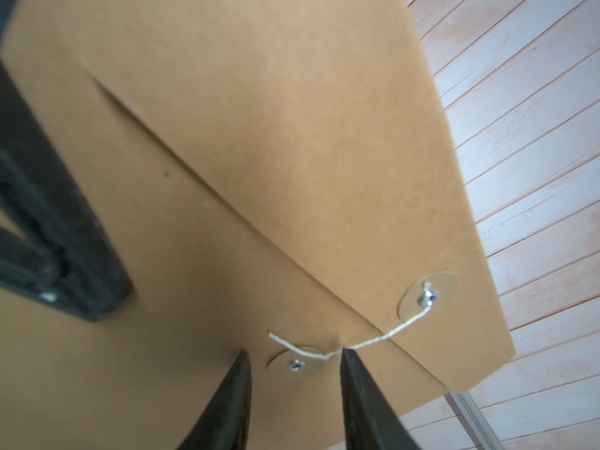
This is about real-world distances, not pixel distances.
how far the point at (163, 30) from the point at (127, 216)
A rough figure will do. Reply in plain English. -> Straight-line distance, the point at (163, 30) to the point at (127, 216): 4 centimeters.
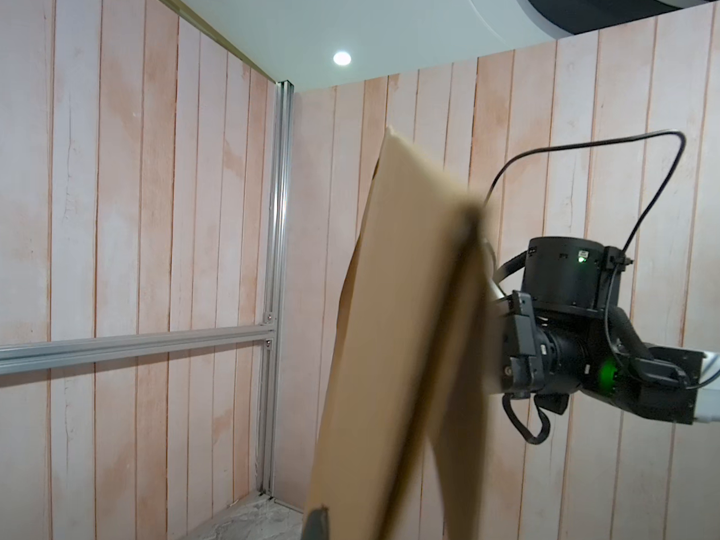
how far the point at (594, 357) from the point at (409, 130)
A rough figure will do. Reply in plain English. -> Straight-line distance, the point at (594, 357) to the point at (409, 130): 64 centimeters.
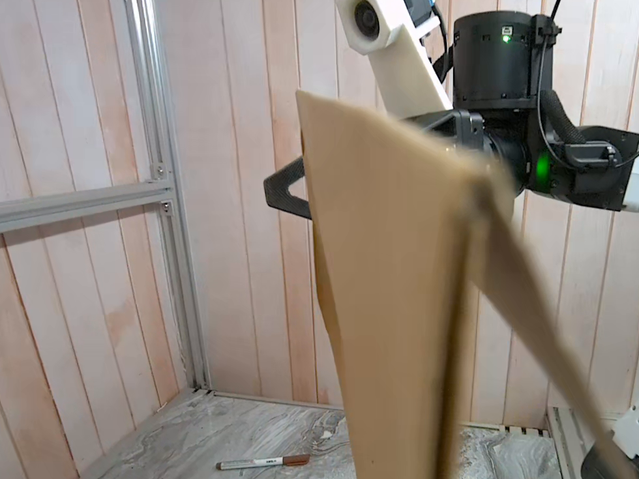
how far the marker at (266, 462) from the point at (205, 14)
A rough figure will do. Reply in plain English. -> Straight-line distance, the marker at (266, 462) to the point at (205, 14): 69 centimeters.
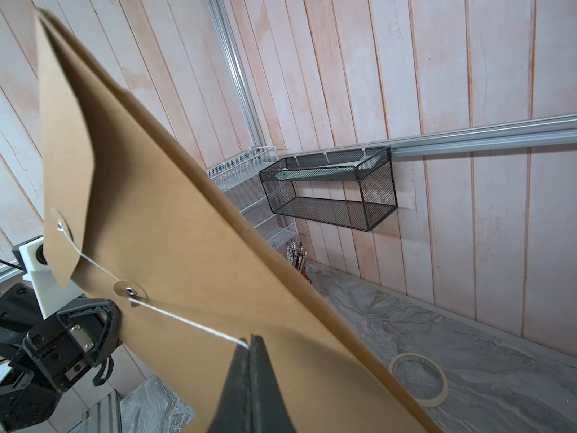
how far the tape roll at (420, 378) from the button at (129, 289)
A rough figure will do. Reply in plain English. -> Straight-line distance, the tape roll at (420, 378) to the button at (129, 289): 55 centimeters.
